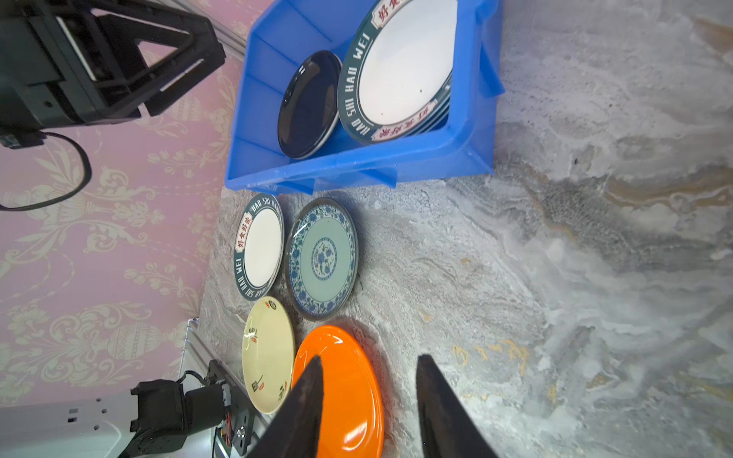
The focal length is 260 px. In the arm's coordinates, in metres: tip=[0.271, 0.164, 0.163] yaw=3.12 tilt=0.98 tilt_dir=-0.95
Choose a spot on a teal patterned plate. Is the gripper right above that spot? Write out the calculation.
Teal patterned plate: at (322, 249)
Going straight down, the gripper lands at: (493, 329)
Gap right in the picture ≈ -0.213 m
Gap up in the picture ≈ 0.083 m
Picture right, in the arm's axes = (cos(yaw), sin(yaw)) = (cos(3.12), sin(3.12)) = (-1.000, 0.022)
Picture up, in the arm's axes = (-sin(yaw), cos(yaw)) = (-0.022, -1.000)
Move = gap right · picture right + gap up · picture up = -0.213 · (-1.000, 0.022) + 0.083 · (-0.022, -1.000) = (0.211, -0.088) m
Goal = tip + move = (0.271, 0.164) + (0.211, -0.088) = (0.482, 0.076) m
Distance to move = √(0.211² + (-0.088)²) = 0.229 m
Lined up (within 0.02 m)? 0.229 ≥ 0.02, so no
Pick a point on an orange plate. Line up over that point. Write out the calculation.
Orange plate: at (352, 422)
Going straight down, the gripper lands at: (493, 329)
Gap right in the picture ≈ -0.156 m
Gap up in the picture ≈ -0.100 m
Picture right, in the arm's axes = (cos(yaw), sin(yaw)) = (cos(3.12), sin(3.12)) = (-1.000, 0.022)
Picture up, in the arm's axes = (-sin(yaw), cos(yaw)) = (-0.022, -1.000)
Move = gap right · picture right + gap up · picture up = -0.156 · (-1.000, 0.022) + (-0.100) · (-0.022, -1.000) = (0.158, 0.097) m
Goal = tip + move = (0.271, 0.164) + (0.158, 0.097) = (0.429, 0.261) m
Distance to move = √(0.158² + 0.097²) = 0.185 m
Lined up to begin with (within 0.02 m)? 0.185 ≥ 0.02, so no
